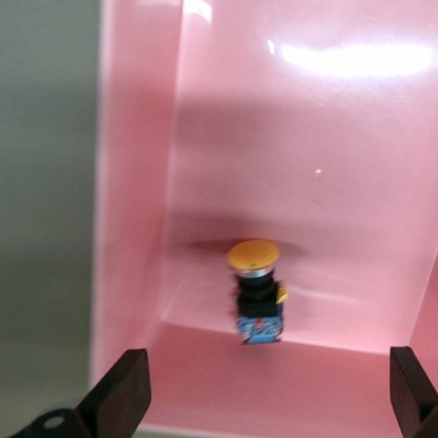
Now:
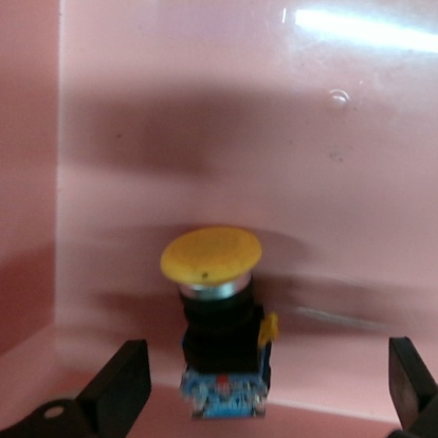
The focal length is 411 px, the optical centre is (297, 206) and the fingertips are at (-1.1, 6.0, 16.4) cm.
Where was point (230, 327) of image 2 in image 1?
[262, 293]
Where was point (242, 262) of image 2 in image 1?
[270, 259]
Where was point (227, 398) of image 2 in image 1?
[261, 332]
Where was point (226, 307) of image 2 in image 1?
[260, 282]
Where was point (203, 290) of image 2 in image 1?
[249, 273]
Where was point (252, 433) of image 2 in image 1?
[274, 351]
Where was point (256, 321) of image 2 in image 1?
[275, 289]
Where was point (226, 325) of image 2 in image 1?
[260, 292]
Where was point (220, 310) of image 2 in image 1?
[257, 283]
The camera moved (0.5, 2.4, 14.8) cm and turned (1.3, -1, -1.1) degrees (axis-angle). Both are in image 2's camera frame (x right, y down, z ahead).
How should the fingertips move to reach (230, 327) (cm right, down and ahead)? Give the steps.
In image 1: (262, 293)
Lens distortion: small
Corrected for the turn = (262, 293) rotated by (-1.3, 1, 1.1) degrees = (267, 302)
Disparity in x = 267 - 230 = 37 px
Pixels from centre = 267 - 297 = -30 px
Depth = (focal length × move right - pixels from centre × move ahead) / disparity = (411 × 0.5 - (-30) × 14.8) / 37 = (205.5 - (-444)) / 37 = 649.5 / 37 = 17.6 cm
Right of the camera = (x - centre x) × depth / focal length = (230 - 297) × 17.6 / 411 = -2.9 cm
Down from the camera = (y - centre y) × depth / focal length = (327 - 206) × 17.6 / 411 = 5.2 cm
Offset = (right, down, depth) - fingertips = (-2.9, 5.2, 17.6) - (-1.1, 6.0, 16.4) = (-1.8, -0.8, 1.2) cm
Is that point where the fingertips would close? maybe
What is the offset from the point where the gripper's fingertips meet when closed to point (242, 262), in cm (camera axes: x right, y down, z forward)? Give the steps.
In image 1: (270, 259)
Lens distortion: small
Corrected for the turn = (270, 259) rotated by (-1.3, 1, 1.1) degrees = (276, 268)
Disparity in x = 276 - 242 = 34 px
Pixels from centre = 276 - 297 = -21 px
Depth = (focal length × move right - pixels from centre × move ahead) / disparity = (411 × 0.5 - (-21) × 14.8) / 34 = (205.5 - (-310.8)) / 34 = 516.3 / 34 = 15.2 cm
Right of the camera = (x - centre x) × depth / focal length = (242 - 297) × 15.2 / 411 = -2.0 cm
Down from the camera = (y - centre y) × depth / focal length = (262 - 206) × 15.2 / 411 = 2.1 cm
Offset = (right, down, depth) - fingertips = (-2.0, 2.1, 15.2) - (-1.1, 6.0, 16.4) = (-0.9, -3.9, -1.2) cm
Is that point where the fingertips would close? no
